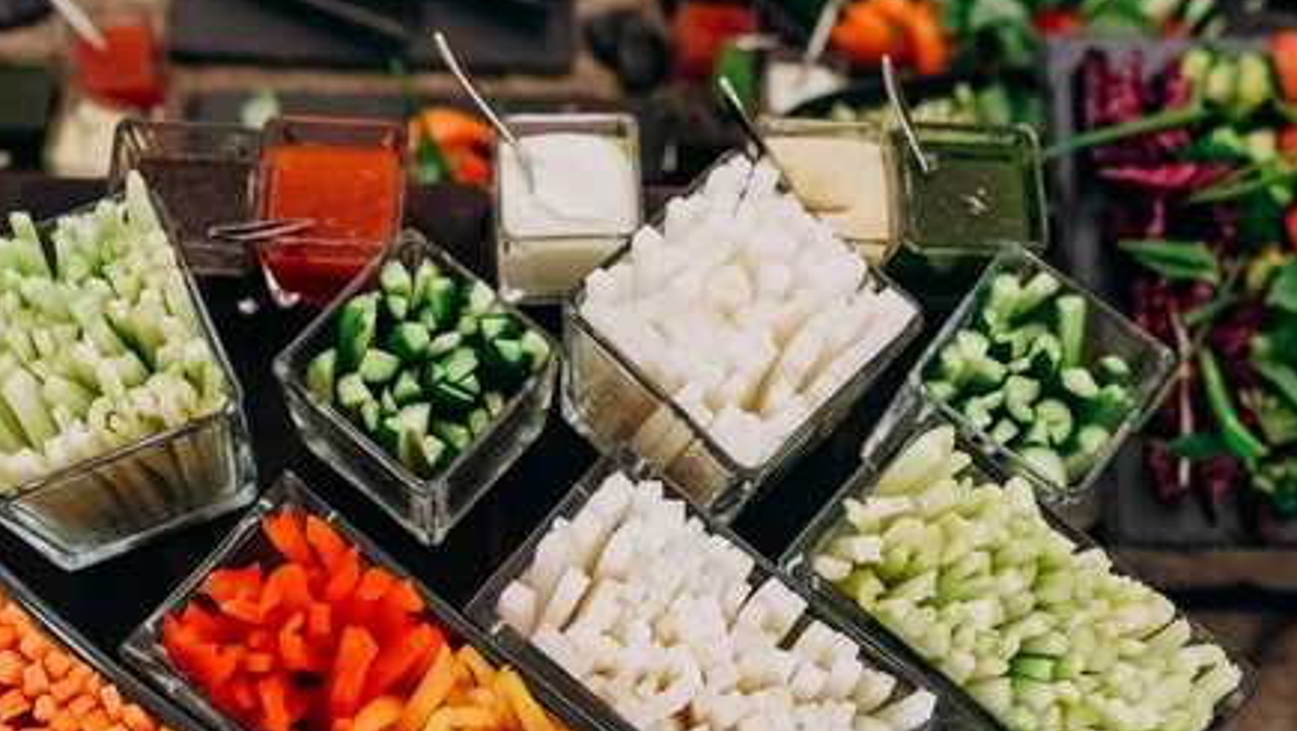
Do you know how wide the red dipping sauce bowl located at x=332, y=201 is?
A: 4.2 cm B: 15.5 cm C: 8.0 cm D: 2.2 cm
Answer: C
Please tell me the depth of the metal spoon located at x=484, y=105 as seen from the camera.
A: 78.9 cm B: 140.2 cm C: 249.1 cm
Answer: A
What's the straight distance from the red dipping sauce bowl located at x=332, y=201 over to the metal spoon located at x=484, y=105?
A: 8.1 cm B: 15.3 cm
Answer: A
